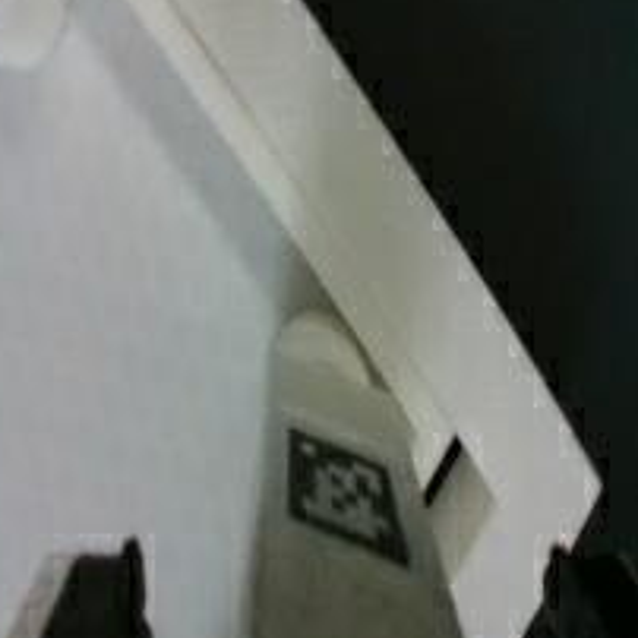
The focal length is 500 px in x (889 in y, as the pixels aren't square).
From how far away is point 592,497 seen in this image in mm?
131

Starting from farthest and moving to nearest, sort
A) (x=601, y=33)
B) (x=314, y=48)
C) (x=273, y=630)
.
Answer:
(x=601, y=33) → (x=314, y=48) → (x=273, y=630)

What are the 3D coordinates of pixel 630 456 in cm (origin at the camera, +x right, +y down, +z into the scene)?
(9.6, 2.4, 15.6)

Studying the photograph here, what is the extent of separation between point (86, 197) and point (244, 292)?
50 millimetres

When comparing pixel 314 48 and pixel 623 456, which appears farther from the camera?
pixel 623 456

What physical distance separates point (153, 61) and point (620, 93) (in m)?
0.137

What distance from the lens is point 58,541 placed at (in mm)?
158

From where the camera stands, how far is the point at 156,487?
15.7cm

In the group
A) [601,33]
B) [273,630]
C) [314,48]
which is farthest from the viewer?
[601,33]

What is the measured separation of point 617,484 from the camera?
15.7 cm

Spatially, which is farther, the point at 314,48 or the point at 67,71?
the point at 67,71

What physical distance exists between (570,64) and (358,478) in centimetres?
10.2

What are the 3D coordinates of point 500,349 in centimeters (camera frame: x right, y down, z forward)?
(4.6, 0.4, 12.8)

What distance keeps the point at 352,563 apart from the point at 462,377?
0.198 feet

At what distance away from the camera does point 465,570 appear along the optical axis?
0.437 ft

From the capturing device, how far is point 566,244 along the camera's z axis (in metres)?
0.151

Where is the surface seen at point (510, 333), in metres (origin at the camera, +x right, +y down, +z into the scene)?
(0.048, 0.002, 0.127)

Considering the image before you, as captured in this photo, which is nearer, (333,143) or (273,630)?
(273,630)

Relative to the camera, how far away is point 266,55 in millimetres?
121

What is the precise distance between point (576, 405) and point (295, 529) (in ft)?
0.363

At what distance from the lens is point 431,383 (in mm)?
129

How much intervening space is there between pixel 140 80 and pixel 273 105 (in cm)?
4.9

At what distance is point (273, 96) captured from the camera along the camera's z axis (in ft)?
0.402
